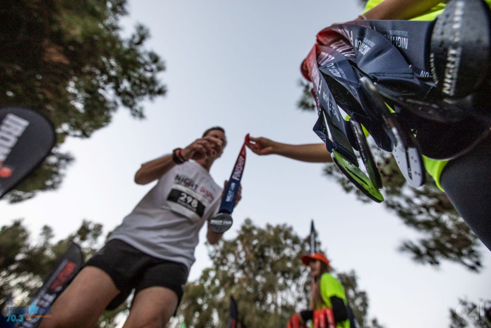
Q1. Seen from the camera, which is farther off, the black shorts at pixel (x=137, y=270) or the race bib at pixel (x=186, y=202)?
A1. The race bib

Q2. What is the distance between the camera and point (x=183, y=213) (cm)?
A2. 136.9 centimeters

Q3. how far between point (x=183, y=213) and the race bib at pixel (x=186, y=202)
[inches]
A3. 2.5 inches

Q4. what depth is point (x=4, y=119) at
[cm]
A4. 151.5 centimeters

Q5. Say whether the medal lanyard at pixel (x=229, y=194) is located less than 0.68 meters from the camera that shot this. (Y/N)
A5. N

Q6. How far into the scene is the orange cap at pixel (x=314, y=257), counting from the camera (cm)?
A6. 277.1 centimeters

